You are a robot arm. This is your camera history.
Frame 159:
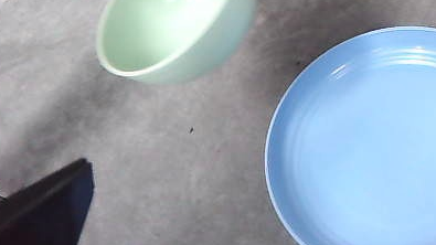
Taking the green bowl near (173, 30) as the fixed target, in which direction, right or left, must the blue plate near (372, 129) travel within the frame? left
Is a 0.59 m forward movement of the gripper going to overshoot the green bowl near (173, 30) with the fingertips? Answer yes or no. yes
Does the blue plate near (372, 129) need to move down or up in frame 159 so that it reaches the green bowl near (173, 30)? up
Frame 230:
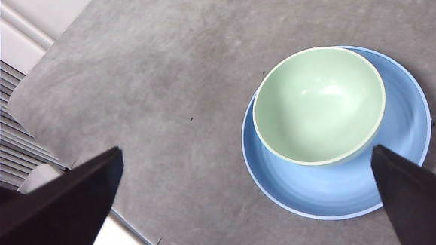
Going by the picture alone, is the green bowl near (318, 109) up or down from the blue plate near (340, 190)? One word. up
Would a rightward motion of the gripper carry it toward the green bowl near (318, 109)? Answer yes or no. yes
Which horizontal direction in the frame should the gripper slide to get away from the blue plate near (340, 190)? left
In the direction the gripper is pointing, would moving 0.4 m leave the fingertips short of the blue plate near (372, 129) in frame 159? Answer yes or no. no
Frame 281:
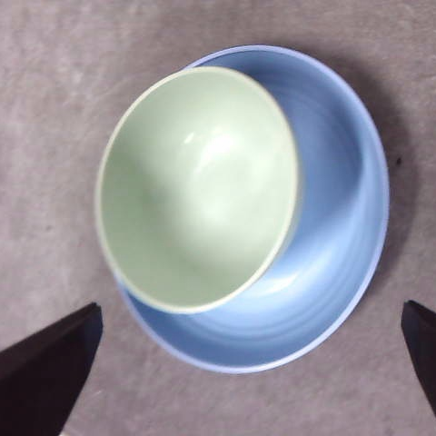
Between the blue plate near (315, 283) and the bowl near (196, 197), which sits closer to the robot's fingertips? the blue plate
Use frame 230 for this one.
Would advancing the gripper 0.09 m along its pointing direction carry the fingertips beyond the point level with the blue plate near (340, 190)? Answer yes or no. no
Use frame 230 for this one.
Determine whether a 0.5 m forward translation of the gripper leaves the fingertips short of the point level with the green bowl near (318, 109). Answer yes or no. no
